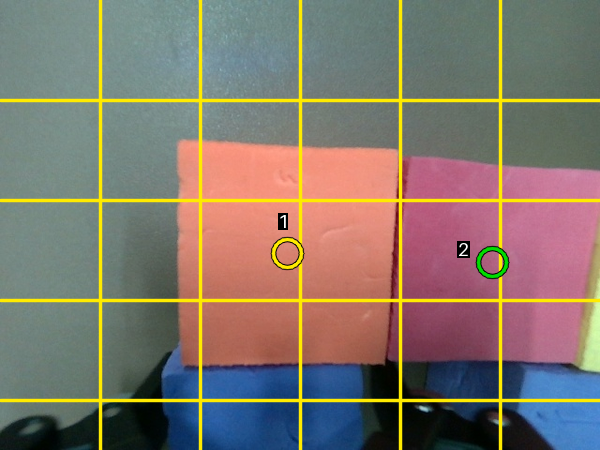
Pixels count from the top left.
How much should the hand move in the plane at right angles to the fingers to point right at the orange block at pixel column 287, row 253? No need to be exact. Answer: 1 centimeter right and 6 centimeters up
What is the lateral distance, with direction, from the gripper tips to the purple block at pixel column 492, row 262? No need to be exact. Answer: 6 centimeters right
